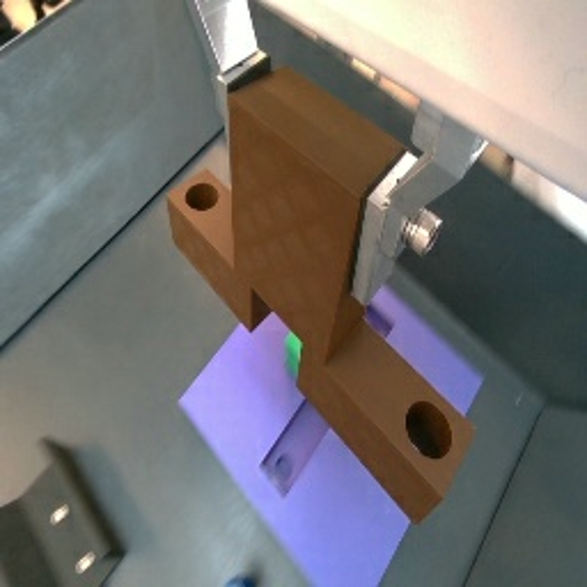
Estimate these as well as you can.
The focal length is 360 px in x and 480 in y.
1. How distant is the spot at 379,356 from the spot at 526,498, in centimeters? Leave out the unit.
31.9
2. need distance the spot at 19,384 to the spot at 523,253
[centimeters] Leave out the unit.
59.7
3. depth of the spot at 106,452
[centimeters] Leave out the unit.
41.3
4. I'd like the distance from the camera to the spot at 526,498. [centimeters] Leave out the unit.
36.5
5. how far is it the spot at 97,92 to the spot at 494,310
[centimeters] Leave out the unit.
55.4
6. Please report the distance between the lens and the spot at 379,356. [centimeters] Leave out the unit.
16.3
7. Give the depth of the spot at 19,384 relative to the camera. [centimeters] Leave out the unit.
44.4
